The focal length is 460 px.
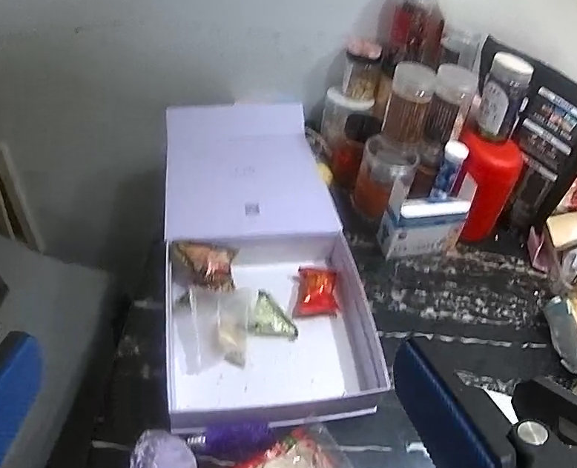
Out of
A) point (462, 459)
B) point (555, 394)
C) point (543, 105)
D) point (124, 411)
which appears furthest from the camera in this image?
point (543, 105)

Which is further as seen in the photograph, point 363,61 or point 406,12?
point 363,61

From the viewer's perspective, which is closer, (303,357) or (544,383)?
(544,383)

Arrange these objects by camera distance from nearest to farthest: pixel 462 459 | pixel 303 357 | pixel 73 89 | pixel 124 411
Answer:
pixel 462 459, pixel 124 411, pixel 303 357, pixel 73 89

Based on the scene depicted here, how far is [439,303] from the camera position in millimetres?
591

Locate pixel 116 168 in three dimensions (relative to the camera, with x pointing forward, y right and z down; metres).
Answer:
(0.896, -0.356, -0.136)

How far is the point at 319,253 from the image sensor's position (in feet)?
1.97

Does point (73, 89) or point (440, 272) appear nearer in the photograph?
point (440, 272)

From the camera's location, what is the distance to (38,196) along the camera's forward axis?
3.161 feet

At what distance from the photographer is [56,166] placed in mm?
897

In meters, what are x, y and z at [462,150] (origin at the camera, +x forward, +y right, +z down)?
(0.590, 0.243, -0.110)

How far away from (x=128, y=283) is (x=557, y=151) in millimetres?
1049

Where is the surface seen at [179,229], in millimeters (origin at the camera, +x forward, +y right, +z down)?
(545, -133, -5)

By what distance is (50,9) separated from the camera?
642mm

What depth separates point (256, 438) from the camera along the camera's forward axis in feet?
1.42

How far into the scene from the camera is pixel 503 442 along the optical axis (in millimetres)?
73

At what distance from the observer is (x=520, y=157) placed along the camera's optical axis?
59.3 cm

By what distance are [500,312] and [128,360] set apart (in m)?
0.49

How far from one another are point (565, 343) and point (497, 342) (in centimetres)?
10.6

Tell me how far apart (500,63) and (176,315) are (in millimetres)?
527

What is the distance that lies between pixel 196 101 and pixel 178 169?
206mm

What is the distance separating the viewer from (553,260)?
2.044 ft

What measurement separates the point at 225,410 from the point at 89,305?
0.56m
